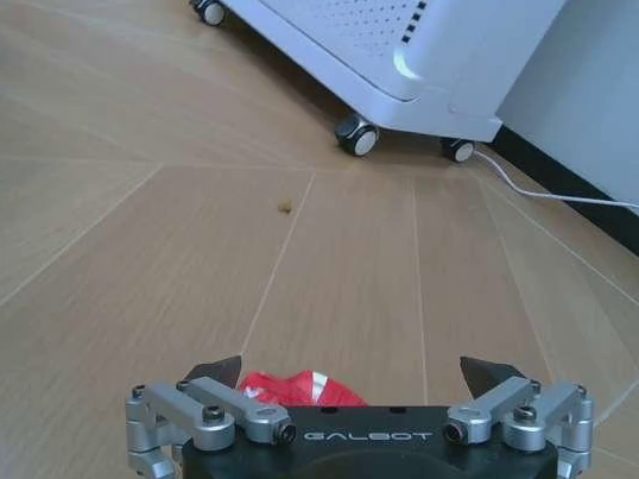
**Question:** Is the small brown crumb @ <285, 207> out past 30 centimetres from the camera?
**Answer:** Yes.

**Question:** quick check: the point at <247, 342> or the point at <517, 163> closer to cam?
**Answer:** The point at <247, 342>.

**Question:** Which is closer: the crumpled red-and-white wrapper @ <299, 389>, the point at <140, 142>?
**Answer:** The crumpled red-and-white wrapper @ <299, 389>.

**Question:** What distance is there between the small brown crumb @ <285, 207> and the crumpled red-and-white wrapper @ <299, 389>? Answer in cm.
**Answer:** Roughly 25.7 centimetres.

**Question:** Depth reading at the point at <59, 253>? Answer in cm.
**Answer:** Roughly 32.2 centimetres.

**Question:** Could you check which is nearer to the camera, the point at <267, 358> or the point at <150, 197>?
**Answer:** The point at <267, 358>.

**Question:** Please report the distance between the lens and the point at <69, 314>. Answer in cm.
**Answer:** Roughly 28.6 centimetres.

